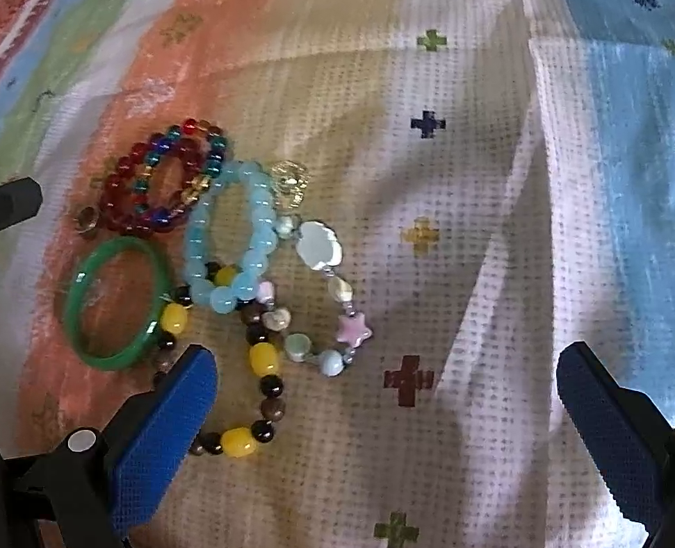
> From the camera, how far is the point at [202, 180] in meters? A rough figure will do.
Roughly 0.21m.
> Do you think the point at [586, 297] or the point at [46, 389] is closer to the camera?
The point at [586, 297] is nearer.
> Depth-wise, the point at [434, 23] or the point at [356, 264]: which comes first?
Should be the point at [356, 264].
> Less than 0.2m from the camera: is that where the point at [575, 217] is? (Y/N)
Y
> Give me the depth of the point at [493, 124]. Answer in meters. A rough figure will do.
0.17m.
